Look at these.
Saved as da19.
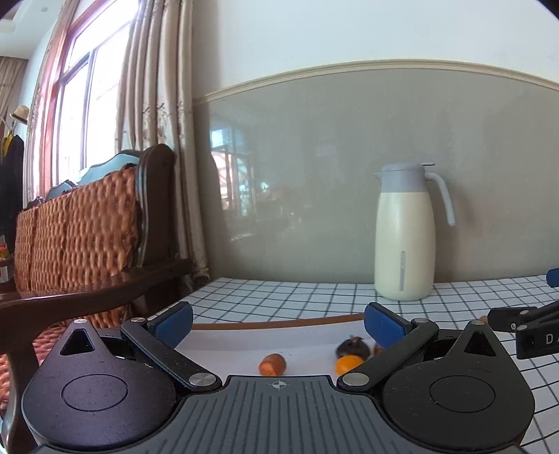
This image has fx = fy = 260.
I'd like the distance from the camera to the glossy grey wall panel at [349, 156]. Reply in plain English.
It's about 62.1 cm away.
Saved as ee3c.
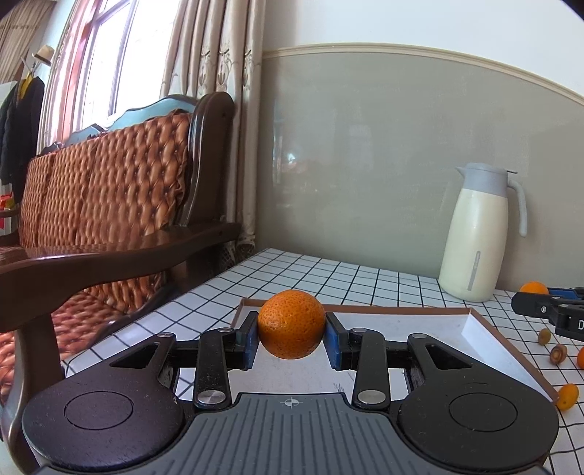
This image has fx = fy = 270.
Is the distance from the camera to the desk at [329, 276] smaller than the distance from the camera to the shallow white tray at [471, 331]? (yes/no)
No.
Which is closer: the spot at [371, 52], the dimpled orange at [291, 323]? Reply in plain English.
The dimpled orange at [291, 323] is closer to the camera.
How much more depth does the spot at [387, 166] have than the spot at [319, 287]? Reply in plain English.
Close to 9.9 cm.
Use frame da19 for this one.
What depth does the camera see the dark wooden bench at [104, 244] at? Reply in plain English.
Looks like 65.8 cm.
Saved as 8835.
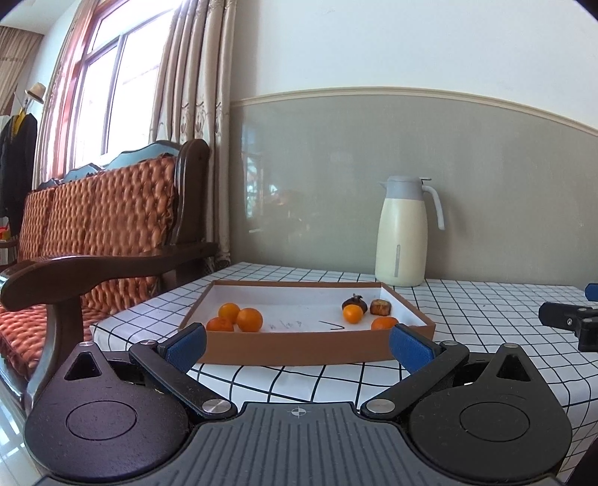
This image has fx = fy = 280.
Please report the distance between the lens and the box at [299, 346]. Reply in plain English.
About 32.9 cm from the camera.
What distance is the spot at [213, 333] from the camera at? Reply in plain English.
31.6 cm.
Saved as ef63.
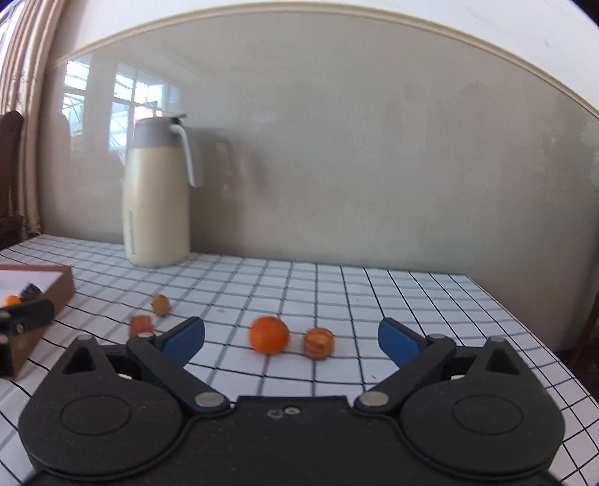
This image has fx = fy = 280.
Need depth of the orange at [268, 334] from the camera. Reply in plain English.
Somewhere near 27.4 cm.
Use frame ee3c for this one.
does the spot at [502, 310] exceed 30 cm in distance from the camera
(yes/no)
Yes.
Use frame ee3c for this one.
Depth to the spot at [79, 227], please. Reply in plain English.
Depth: 74.0 cm.
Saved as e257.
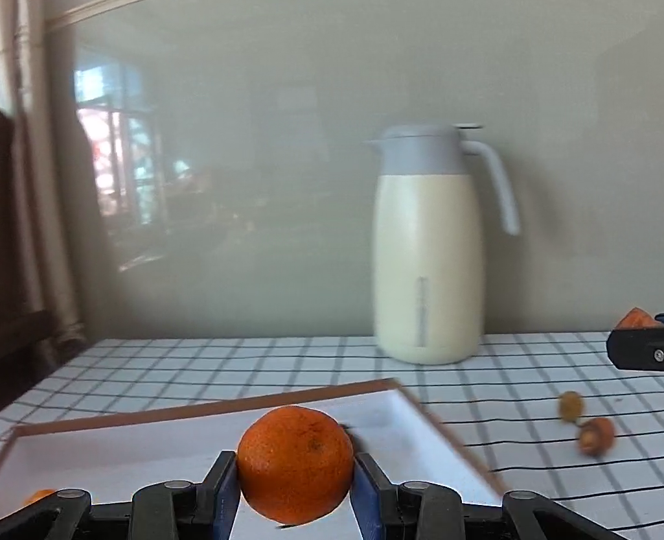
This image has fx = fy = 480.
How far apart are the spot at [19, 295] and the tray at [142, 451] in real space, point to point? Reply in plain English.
They're about 48.6 cm apart.
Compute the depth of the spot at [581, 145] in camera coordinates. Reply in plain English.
Looks like 63.3 cm.
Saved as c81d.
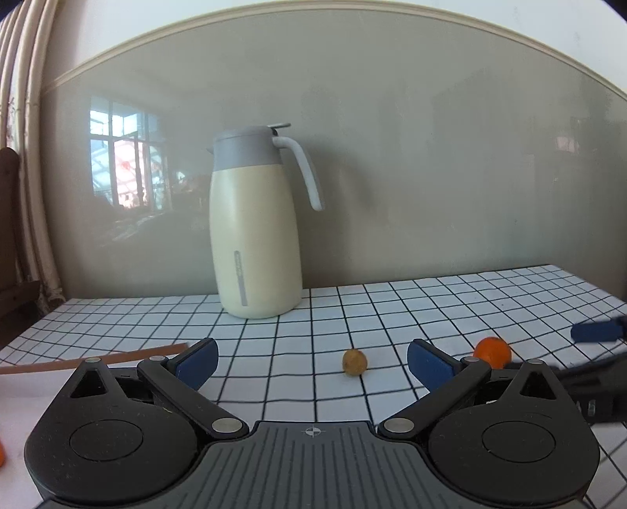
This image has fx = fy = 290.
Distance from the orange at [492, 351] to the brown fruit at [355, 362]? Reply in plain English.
They're about 14.5 cm apart.
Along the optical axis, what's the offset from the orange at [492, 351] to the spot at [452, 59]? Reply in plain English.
The gap is 18.6 cm.
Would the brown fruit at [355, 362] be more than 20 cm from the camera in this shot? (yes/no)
Yes.
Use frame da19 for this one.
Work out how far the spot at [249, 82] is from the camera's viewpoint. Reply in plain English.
It's roughly 67.2 cm from the lens.
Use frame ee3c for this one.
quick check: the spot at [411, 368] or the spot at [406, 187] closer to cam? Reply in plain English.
The spot at [411, 368] is nearer the lens.
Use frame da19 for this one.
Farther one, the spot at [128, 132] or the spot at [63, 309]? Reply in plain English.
the spot at [128, 132]
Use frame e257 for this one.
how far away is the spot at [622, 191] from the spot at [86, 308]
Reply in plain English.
I get 88.7 cm.
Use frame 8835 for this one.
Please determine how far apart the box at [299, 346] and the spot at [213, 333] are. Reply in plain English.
Straight line: 10.5 cm.
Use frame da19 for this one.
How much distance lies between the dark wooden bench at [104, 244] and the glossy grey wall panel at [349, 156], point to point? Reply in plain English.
About 73.8 cm apart.
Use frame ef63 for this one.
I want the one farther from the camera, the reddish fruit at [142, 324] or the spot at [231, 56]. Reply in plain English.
The more distant is the spot at [231, 56].
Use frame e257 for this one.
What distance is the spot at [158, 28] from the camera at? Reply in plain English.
The camera is 66.5 cm from the spot at [158, 28].
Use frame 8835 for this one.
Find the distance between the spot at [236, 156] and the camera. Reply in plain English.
Depth: 91.6 cm.
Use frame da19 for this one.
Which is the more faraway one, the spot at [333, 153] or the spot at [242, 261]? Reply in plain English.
Farther: the spot at [242, 261]
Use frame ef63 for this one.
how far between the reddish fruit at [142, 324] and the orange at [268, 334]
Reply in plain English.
Around 13.9 cm.
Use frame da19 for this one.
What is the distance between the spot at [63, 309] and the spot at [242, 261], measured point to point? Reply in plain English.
Around 52.0 cm.
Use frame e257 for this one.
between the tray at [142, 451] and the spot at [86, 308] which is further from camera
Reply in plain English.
The spot at [86, 308], it's more distant.
